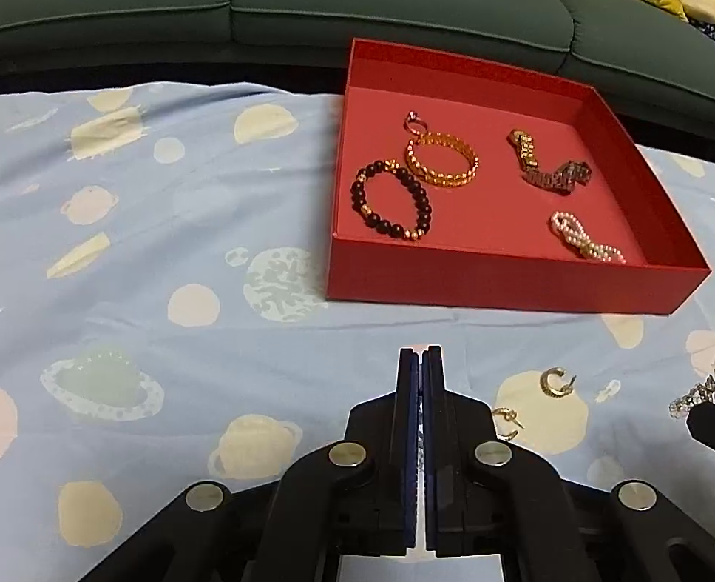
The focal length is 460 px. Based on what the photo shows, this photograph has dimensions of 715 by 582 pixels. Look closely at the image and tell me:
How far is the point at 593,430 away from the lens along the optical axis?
21.2 cm

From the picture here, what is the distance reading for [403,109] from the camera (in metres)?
0.371

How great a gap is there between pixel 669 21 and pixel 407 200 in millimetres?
1150

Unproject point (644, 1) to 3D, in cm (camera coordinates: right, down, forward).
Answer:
(78.3, -80.8, 90.7)

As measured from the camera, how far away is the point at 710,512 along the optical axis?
0.584 ft

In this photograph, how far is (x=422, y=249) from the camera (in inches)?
8.30

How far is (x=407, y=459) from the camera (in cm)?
8.3

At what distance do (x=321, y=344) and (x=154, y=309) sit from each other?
0.303 feet

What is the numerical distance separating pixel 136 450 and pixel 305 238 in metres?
0.154

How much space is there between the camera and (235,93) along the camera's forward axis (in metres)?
0.354

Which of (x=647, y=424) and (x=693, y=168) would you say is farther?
(x=693, y=168)

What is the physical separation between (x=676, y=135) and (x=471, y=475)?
1.526m

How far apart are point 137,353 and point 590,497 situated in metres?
0.210

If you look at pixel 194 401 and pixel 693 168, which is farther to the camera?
pixel 693 168

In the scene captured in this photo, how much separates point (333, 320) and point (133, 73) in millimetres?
1040

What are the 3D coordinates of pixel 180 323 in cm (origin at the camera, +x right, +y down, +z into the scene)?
(-9.3, 1.8, 22.8)

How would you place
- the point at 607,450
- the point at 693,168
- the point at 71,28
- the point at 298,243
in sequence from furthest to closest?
the point at 71,28 → the point at 693,168 → the point at 298,243 → the point at 607,450

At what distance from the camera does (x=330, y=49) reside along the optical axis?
31.43 inches

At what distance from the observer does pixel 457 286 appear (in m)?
0.234

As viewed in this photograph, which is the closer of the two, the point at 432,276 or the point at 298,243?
the point at 432,276

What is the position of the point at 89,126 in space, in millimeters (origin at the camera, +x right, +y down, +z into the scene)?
(-212, -118, 295)

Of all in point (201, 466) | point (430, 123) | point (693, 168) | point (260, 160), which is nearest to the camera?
point (201, 466)

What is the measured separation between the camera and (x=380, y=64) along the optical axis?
0.363 m
